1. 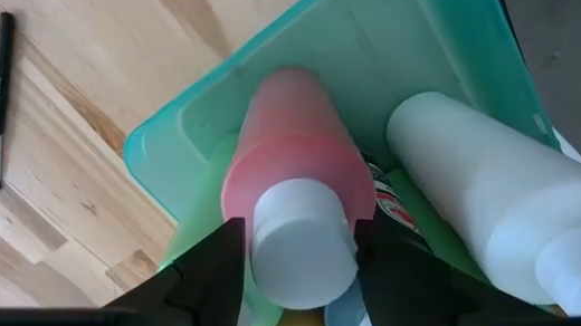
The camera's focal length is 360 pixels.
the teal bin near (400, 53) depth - 23.1 centimeters
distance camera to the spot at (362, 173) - 10.9 centimeters
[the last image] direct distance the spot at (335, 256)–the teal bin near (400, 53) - 17.7 centimeters
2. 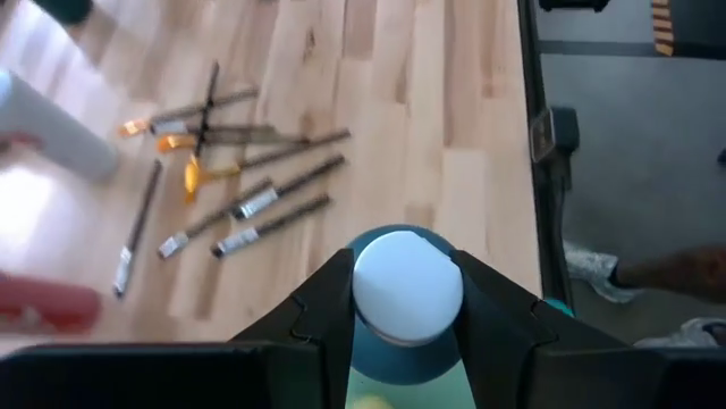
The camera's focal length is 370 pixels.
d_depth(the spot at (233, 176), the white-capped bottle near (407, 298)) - 31.9 centimeters
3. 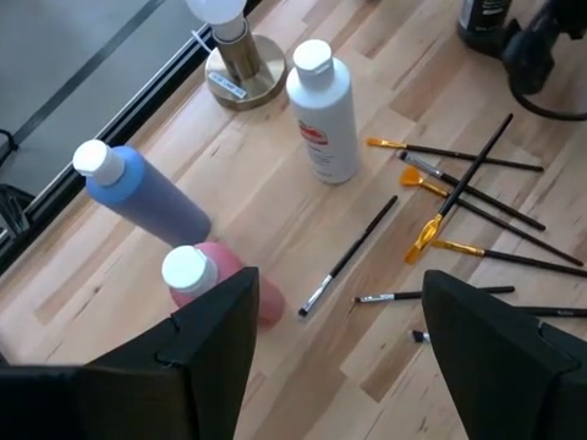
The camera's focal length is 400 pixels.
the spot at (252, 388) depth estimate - 36.2 centimeters
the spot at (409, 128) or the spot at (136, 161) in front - The spot at (136, 161)
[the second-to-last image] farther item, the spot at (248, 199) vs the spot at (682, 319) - The spot at (682, 319)
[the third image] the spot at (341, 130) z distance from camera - 32.7 centimeters
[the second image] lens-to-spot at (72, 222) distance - 39.9 centimeters
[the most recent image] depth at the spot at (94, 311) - 42.2 centimeters
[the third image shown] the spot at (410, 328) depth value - 35.1 centimeters
